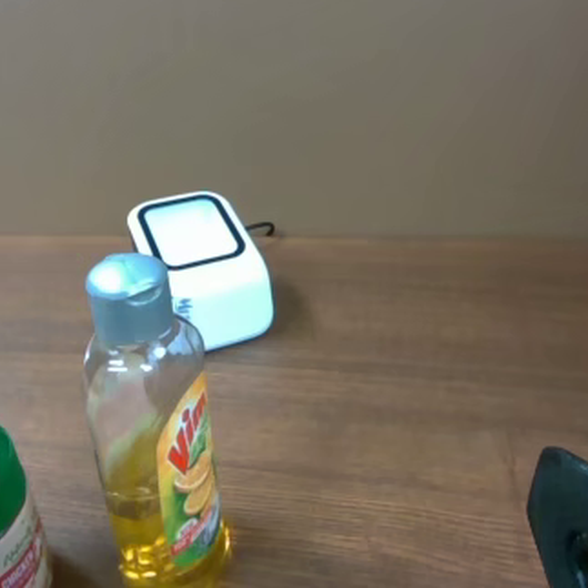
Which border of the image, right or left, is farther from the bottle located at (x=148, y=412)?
right
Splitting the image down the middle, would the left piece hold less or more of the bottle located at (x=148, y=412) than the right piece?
more
